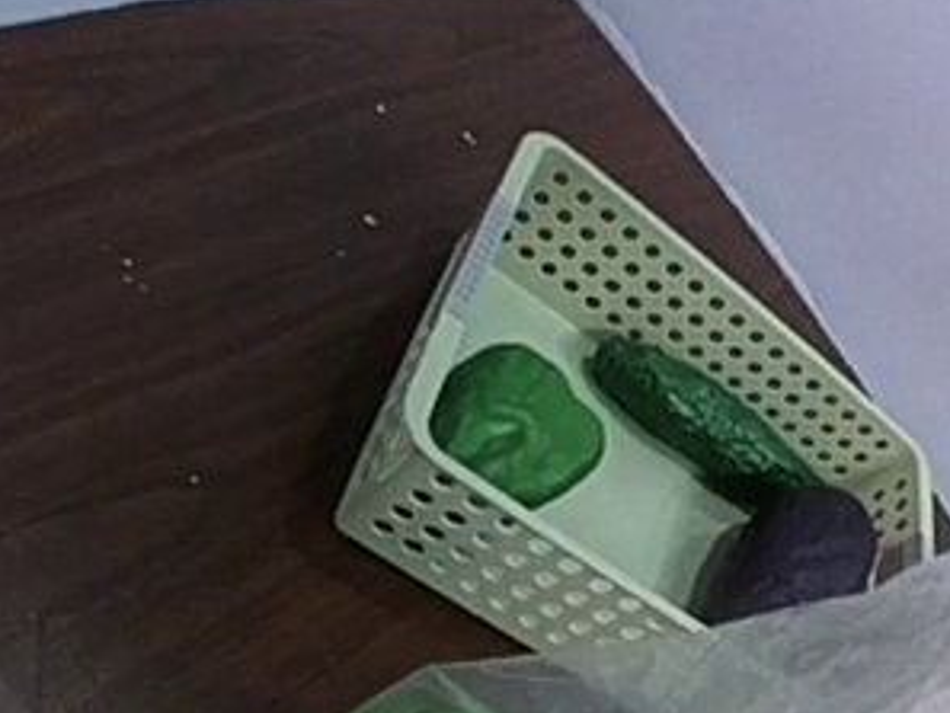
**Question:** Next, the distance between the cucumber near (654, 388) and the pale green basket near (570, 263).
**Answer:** 3.0 inches

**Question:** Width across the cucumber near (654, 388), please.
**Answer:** 1.7 inches

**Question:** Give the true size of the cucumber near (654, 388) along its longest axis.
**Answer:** 4.9 inches

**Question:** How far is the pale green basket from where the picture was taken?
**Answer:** 21.3 inches

